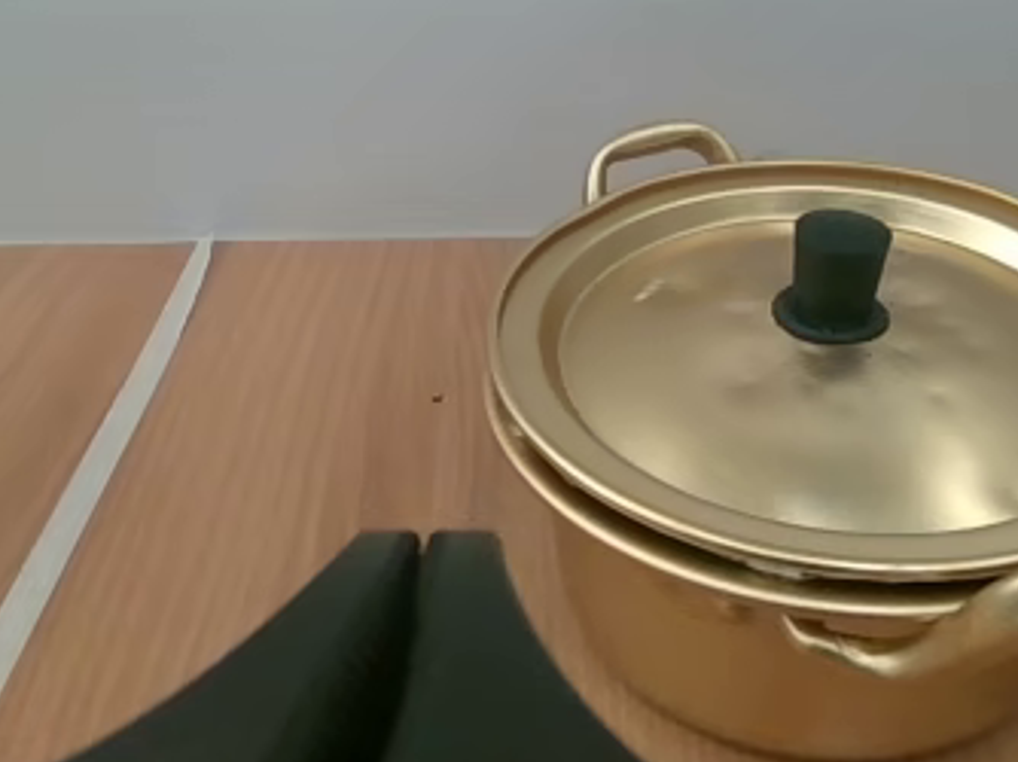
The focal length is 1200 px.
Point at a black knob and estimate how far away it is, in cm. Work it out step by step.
Pixel: (836, 278)
Endpoints: (829, 346), (834, 208)
Span in pixels = √((834 − 829)² + (346 − 208)²) = 138 px
True span ≈ 3.3 cm
Distance from the camera = focal length × true span / span in pixels = 1200 × 3.3 / 138 = 28.7 cm
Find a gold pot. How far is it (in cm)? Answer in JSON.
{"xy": [854, 565], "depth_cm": 22.1}
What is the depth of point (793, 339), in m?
0.283
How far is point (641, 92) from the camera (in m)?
0.472
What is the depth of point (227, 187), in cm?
49.5
